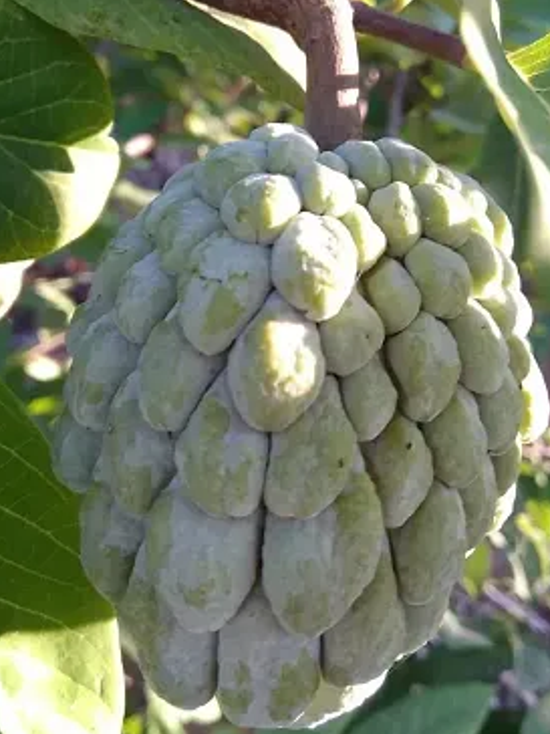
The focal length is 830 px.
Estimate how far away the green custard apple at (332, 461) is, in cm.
12.8
